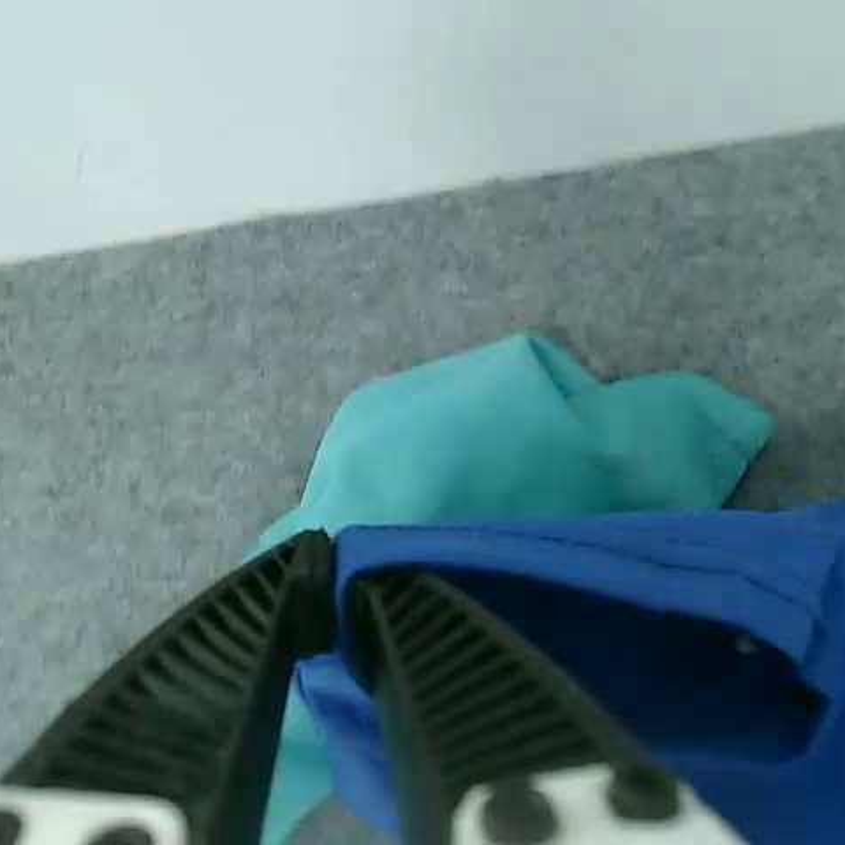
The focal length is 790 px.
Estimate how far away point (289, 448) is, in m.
0.327
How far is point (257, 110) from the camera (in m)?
0.312
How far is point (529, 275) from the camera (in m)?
0.342
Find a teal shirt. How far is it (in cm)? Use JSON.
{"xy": [523, 440], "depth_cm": 25.2}
